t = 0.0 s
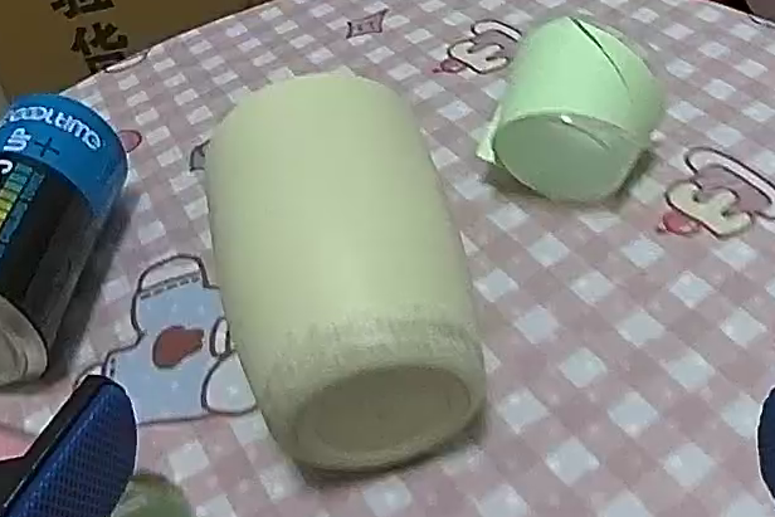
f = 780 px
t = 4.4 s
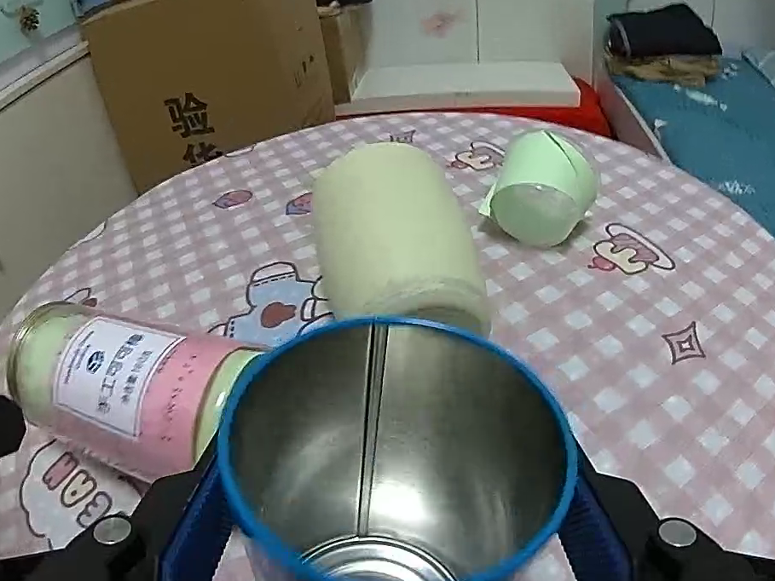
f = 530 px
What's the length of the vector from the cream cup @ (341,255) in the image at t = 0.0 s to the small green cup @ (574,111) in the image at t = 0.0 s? Straight line: 10.6 centimetres.
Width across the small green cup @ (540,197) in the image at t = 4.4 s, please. Roughly 5.7 centimetres.
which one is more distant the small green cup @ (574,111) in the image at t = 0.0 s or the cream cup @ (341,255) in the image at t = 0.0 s Probably the small green cup.
